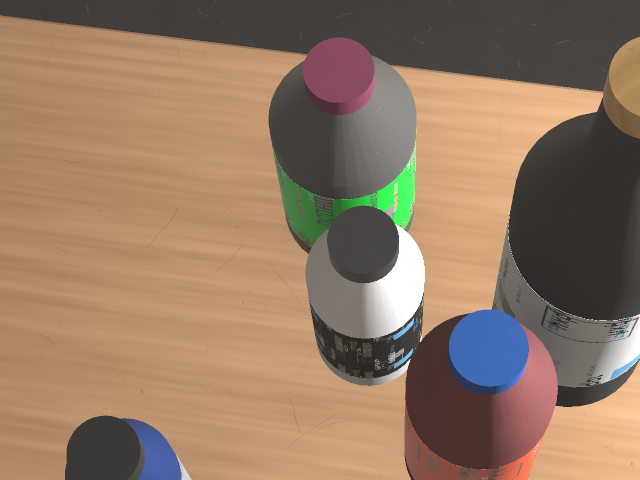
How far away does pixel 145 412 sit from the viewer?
2.669 ft

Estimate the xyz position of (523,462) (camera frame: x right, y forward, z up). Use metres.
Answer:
(0.086, 0.699, -0.094)

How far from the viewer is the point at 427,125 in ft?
2.812

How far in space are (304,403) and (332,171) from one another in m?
0.144

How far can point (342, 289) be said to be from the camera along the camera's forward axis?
70.4cm

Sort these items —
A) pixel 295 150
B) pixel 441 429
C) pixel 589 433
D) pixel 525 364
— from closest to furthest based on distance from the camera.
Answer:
pixel 525 364
pixel 441 429
pixel 295 150
pixel 589 433

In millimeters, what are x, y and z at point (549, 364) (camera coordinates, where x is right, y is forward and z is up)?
(93, 671, -51)

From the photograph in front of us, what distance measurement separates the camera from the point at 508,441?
65.8 centimetres

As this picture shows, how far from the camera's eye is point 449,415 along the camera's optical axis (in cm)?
65.2

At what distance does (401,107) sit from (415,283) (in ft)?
0.255

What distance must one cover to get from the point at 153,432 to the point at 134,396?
117mm

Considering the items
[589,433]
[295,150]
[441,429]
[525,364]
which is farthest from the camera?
[589,433]

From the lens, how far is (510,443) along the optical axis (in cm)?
65.9

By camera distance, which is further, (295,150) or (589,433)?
(589,433)

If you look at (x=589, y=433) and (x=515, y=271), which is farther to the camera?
(x=589, y=433)

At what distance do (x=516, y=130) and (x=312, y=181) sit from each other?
167mm

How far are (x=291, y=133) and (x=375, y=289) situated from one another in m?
0.079

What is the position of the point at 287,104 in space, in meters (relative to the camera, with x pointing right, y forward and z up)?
(-0.014, 0.723, 0.059)

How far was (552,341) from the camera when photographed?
70.8cm

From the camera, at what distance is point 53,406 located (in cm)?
81.7

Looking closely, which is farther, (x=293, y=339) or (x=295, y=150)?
(x=293, y=339)

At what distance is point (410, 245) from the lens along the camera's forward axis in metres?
0.720

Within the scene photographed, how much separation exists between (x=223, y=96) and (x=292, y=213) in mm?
102
